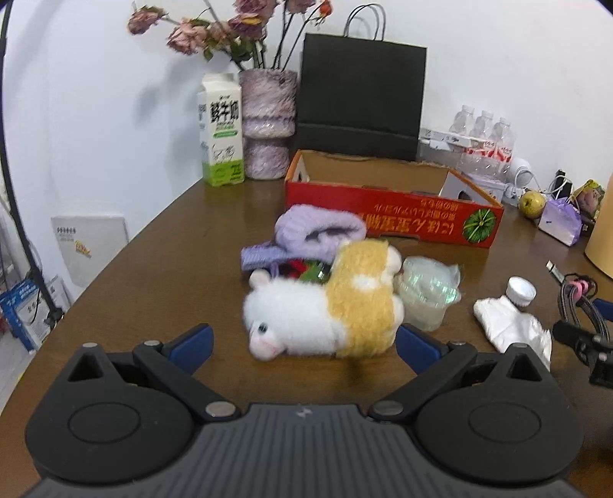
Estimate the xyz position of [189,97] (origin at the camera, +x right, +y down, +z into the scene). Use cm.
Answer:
(-29.7, -40.5, 61.1)

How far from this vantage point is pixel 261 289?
20.9cm

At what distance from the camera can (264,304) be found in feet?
0.652

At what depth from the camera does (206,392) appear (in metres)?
0.066

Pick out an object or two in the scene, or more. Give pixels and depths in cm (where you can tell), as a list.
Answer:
- milk carton [221,130]: 50.6 cm
- purple knitted band [314,233]
- black paper bag [360,100]: 50.7 cm
- clear plastic cup [428,299]

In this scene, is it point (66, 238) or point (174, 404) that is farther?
point (66, 238)

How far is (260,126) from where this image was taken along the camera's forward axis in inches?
20.82

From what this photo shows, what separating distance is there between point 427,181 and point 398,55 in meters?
0.277

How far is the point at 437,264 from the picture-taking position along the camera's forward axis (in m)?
0.232

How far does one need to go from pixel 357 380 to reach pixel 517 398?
0.153 meters

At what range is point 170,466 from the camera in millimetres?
38

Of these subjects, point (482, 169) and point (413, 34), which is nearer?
point (413, 34)

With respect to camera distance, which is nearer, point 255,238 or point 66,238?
point 255,238

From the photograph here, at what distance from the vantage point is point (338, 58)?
0.469 m

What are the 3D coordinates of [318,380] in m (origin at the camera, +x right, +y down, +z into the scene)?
(0.010, 0.091, 0.194)

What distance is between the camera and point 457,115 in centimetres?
58.9

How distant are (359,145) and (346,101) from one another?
96 millimetres

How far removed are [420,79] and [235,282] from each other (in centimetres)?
51.7
